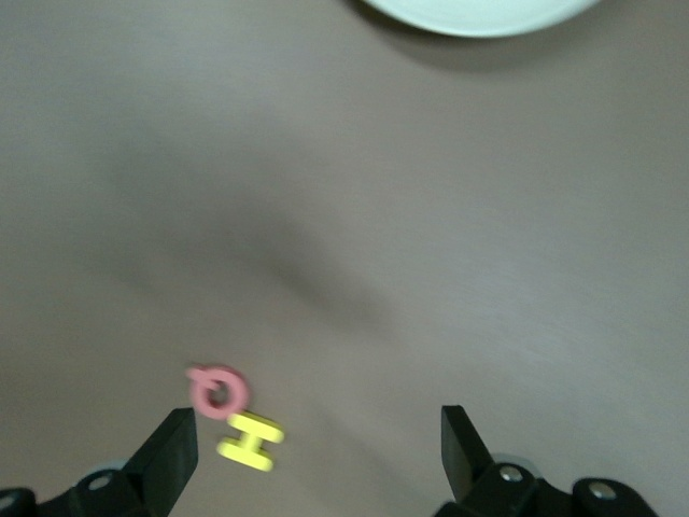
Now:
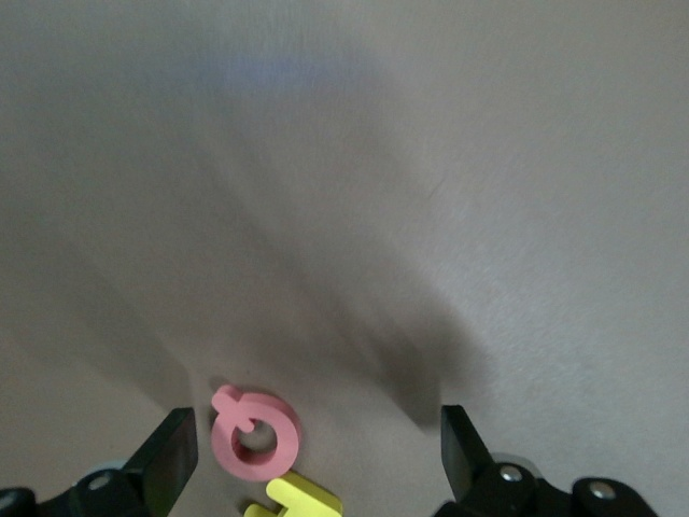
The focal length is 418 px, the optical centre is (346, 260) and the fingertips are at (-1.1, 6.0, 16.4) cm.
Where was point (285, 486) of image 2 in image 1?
[244, 419]
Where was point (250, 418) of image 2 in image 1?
[214, 380]
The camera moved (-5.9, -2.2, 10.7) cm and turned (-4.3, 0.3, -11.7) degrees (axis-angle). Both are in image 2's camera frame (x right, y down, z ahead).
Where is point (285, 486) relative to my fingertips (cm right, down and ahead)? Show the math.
Match in image 1: (244, 419)
Lens distortion: small
With the camera's turn undone = (244, 419) rotated by (4.3, -0.3, 11.7) degrees = (218, 361)
Shift in y = 361 - 486 = -125 px
Pixels from centre = 361 - 260 = 101 px
Depth = (focal length * move down - pixels from centre * move ahead) / shift = (418 * (-2.2) - 101 * 10.7) / (-125) = (-919.6 - 1080.7) / (-125) = -2000.3 / (-125) = 16.0 cm
Right of the camera = (x - centre x) * depth / focal length = (285 - 346) * 16.0 / 418 = -2.3 cm
Down from the camera = (y - centre y) * depth / focal length = (486 - 260) * 16.0 / 418 = 8.7 cm
From the fingertips = (right, down, depth) - fingertips = (-2.3, 8.7, 16.0) - (-1.1, 6.0, 16.4) = (-1.2, 2.7, -0.4) cm
Between the fingers? no
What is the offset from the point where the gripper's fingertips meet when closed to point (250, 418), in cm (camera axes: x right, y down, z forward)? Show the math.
Match in image 1: (214, 380)
Lens distortion: small
With the camera's turn undone = (214, 380) rotated by (4.3, -0.3, 11.7) degrees = (196, 318)
Shift in y = 318 - 418 = -100 px
Pixels from centre = 318 - 260 = 58 px
Depth = (focal length * move down - pixels from centre * move ahead) / shift = (418 * (-2.2) - 58 * 10.7) / (-100) = (-919.6 - 620.6) / (-100) = -1540.2 / (-100) = 15.4 cm
Right of the camera = (x - centre x) * depth / focal length = (250 - 346) * 15.4 / 418 = -3.5 cm
Down from the camera = (y - centre y) * depth / focal length = (418 - 260) * 15.4 / 418 = 5.8 cm
From the fingertips = (right, down, depth) - fingertips = (-3.5, 5.8, 15.4) - (-1.1, 6.0, 16.4) = (-2.4, -0.2, -1.0) cm
Between the fingers? maybe
